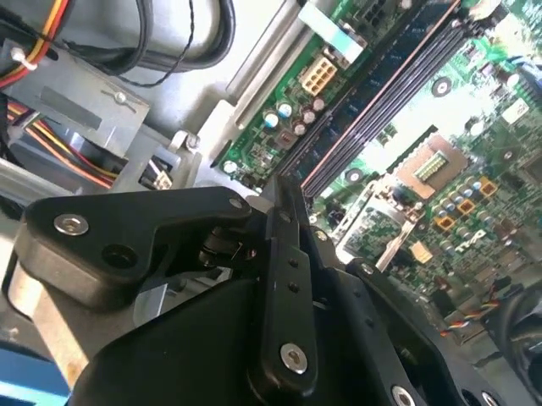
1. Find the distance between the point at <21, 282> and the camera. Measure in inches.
Somewhere near 2.7 in.
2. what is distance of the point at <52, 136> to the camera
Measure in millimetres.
It's roughly 187 mm from the lens.
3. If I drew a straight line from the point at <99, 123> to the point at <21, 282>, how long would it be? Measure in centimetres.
My estimate is 11.0 cm.
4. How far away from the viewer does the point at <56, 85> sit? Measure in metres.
The point at <56, 85> sits about 0.147 m away.
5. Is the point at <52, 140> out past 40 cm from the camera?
No.
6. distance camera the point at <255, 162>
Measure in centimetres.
The camera is 22.1 cm from the point at <255, 162>.
